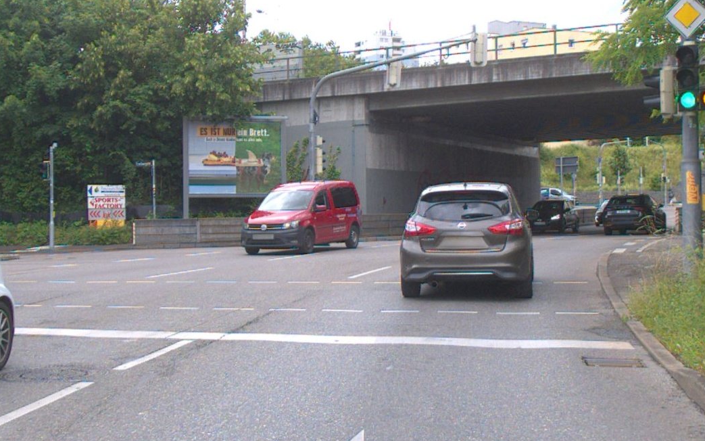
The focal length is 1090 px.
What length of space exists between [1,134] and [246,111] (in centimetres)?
933

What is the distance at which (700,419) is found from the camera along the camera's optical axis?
723 cm

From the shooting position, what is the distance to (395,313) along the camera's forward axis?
42.4 ft

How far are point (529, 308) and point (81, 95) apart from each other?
1187 inches

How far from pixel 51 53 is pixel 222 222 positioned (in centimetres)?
960

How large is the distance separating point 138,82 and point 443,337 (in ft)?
112

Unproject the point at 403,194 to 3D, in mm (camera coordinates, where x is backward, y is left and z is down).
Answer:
(-47428, -2184, -1095)

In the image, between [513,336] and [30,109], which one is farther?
[30,109]

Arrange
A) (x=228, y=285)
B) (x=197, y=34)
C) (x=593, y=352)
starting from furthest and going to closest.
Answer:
(x=197, y=34), (x=228, y=285), (x=593, y=352)

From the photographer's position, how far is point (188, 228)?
36.4 meters

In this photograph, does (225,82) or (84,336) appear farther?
(225,82)

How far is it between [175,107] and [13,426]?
108ft

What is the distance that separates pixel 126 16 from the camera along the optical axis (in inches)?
1577

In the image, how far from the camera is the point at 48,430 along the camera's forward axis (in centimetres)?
668

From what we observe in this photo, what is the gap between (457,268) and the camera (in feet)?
45.7

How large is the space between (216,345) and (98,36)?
1216 inches

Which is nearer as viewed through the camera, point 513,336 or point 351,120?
point 513,336

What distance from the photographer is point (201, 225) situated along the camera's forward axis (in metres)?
36.5

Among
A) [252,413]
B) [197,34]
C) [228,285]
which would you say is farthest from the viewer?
[197,34]

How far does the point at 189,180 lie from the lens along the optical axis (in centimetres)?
3925

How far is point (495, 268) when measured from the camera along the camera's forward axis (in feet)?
45.5

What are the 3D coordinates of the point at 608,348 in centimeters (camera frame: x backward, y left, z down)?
(-1009, -233, 111)

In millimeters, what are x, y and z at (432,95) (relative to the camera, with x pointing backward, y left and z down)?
(-43442, -3197, -4745)
